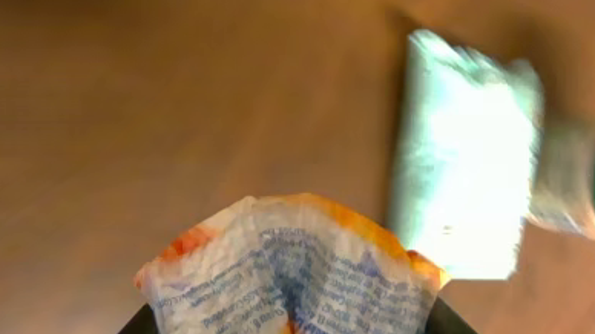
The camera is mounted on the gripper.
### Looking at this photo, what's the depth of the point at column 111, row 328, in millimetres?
232 millimetres

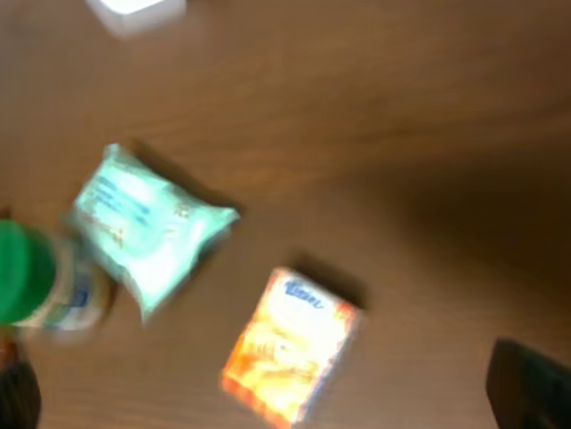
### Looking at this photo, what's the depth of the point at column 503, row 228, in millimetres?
256 millimetres

